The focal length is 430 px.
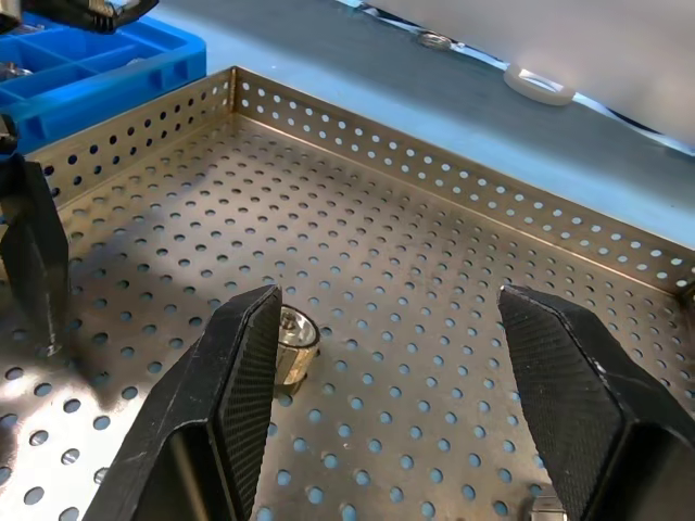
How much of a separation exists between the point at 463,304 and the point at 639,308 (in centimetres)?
13.7

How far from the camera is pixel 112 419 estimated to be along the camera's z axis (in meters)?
0.170

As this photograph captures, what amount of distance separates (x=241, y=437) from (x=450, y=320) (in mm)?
199

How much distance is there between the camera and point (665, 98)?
52.0 cm

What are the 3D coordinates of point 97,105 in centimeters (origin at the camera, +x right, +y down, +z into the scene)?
(-14.2, -9.0, 24.2)

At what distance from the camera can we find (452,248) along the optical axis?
0.988 feet

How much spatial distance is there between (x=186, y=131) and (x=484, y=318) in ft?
0.818

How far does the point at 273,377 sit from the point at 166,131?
260 millimetres

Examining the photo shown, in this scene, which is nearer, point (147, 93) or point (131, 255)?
point (131, 255)

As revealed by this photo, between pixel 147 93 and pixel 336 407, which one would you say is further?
pixel 147 93

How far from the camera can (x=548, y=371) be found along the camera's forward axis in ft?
0.259

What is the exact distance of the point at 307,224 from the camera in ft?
0.929

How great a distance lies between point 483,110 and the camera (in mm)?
494

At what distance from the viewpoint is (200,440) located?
60mm

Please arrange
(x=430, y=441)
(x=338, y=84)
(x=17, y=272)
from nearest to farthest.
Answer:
1. (x=17, y=272)
2. (x=430, y=441)
3. (x=338, y=84)

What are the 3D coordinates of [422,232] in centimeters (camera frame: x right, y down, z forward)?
(5.5, -2.1, 30.6)

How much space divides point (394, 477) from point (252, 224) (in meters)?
0.167

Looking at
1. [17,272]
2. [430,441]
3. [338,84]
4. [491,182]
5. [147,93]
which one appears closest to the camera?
[17,272]

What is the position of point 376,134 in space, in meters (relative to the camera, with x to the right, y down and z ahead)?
(0.024, -0.100, 0.334)

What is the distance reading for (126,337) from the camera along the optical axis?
197mm

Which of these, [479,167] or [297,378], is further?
[479,167]

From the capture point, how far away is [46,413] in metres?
0.166

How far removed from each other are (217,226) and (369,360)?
124 millimetres
